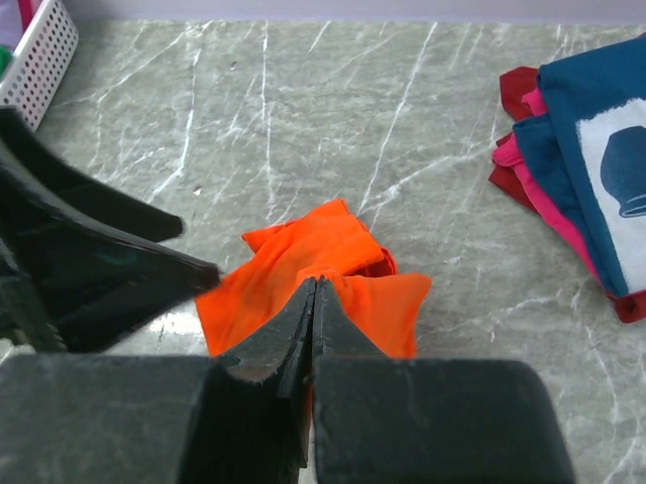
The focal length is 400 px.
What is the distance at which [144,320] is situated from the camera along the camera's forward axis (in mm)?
193

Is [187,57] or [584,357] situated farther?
[187,57]

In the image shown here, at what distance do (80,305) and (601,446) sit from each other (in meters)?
0.415

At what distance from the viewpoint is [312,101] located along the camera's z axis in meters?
0.513

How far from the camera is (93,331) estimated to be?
17.8cm

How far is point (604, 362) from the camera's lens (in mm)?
368

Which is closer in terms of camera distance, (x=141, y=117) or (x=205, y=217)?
(x=205, y=217)

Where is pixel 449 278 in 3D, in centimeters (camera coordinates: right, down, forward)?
(12.3, 4.0, 41.0)

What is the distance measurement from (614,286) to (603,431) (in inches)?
5.11

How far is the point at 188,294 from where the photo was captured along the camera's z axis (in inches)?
8.10

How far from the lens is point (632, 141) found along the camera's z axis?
0.333 meters

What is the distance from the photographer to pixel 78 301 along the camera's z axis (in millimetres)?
173

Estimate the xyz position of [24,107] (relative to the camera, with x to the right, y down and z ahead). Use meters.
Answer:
(-0.387, -0.167, 0.496)

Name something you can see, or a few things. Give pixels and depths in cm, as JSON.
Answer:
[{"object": "red t-shirt", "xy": [510, 166], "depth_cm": 41.2}, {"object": "pink t-shirt", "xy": [550, 202], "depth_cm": 38.9}]

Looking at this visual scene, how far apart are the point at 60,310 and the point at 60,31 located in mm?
546

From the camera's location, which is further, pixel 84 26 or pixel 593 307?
pixel 84 26

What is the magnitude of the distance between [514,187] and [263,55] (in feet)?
1.228

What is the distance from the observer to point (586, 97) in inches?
13.81
